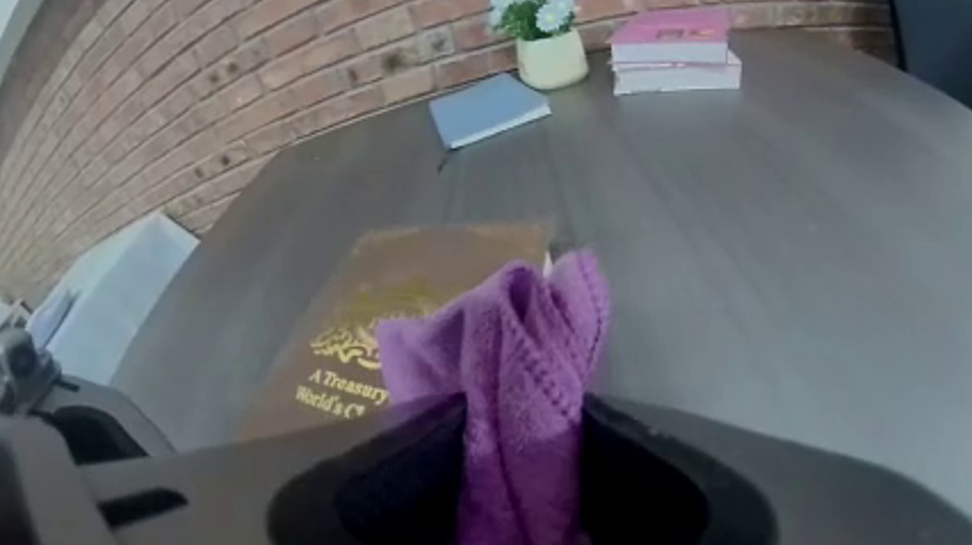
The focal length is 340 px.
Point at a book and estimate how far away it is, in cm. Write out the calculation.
Location: (496, 106)
Edges: (436, 128), (531, 91)
Apparent span = √((531 − 436)² + (128 − 91)²) = 102 px
Real span ≈ 15.2 cm
Depth = focal length × real span ÷ apparent span = 340 × 15.2 ÷ 102 = 50.7 cm
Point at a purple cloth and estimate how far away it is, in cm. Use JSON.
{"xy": [516, 345], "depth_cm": 9.3}
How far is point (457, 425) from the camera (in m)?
0.087
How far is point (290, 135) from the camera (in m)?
0.679
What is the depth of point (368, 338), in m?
0.174
